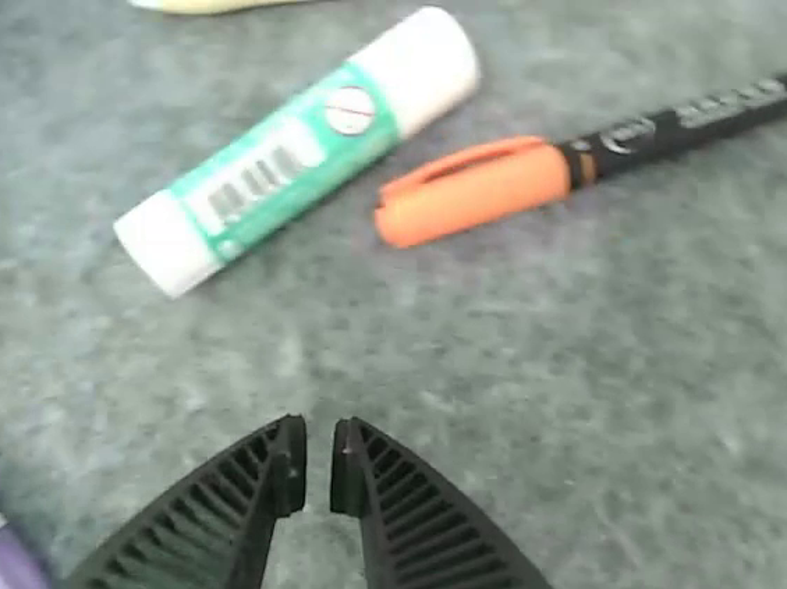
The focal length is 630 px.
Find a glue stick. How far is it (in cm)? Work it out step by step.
Pixel: (300, 146)
Opposite edges: (138, 266), (466, 36)
Apparent size = √((466 - 138)² + (266 - 36)²) = 401 px
True size ≈ 8.2 cm
Distance = focal length × true size / apparent size = 630 × 8.2 / 401 = 12.9 cm
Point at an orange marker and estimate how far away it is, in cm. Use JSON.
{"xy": [479, 187], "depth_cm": 13.2}
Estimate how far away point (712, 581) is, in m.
0.132
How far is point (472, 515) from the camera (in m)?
0.100
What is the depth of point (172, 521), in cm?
9.9
